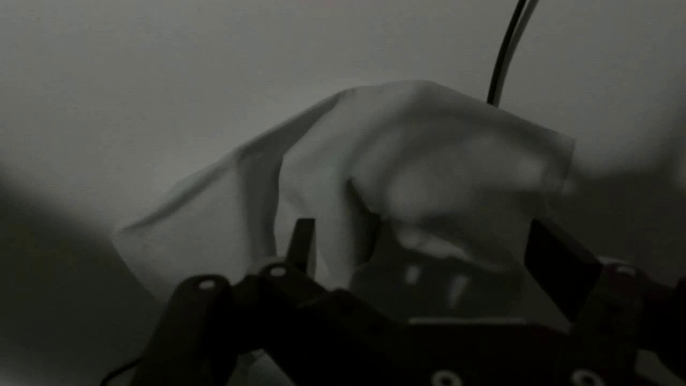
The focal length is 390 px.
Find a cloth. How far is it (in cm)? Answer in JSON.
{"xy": [403, 158], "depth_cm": 21.0}
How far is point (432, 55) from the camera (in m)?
0.218
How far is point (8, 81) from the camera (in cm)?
20.9
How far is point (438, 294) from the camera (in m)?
0.229
